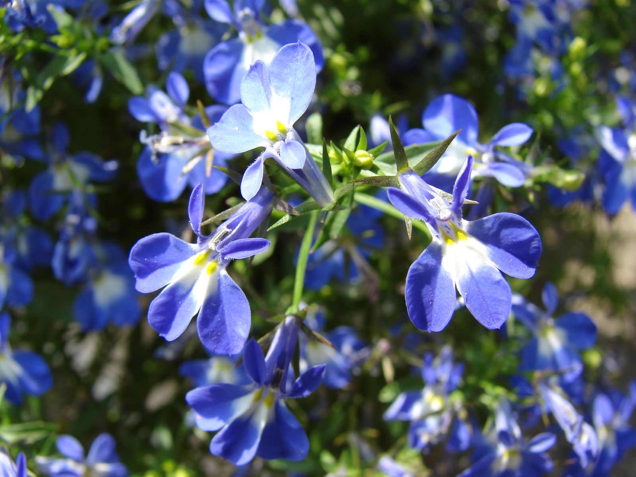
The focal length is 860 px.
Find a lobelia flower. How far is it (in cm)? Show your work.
Location: (463, 255)
Edges: (411, 170), (499, 326)
Span in pixels = √((499 - 411)² + (326 - 170)²) = 179 px
Real span ≈ 1.9 cm
Distance from the camera = focal length · real span / span in pixels = 860 · 1.9 / 179 = 9.1 cm
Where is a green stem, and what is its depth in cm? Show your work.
Location: (303, 261)
Edges: (292, 312), (313, 210)
Span in pixels = √((313 - 292)² + (312 - 210)²) = 104 px
Real span ≈ 1.2 cm
Distance from the camera = focal length · real span / span in pixels = 860 · 1.2 / 104 = 9.9 cm
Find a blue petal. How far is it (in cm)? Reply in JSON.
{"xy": [430, 291], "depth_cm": 9.0}
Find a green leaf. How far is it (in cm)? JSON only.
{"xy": [398, 149], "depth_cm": 9.1}
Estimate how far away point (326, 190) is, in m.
0.092
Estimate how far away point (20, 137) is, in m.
0.130
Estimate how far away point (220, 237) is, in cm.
9.5
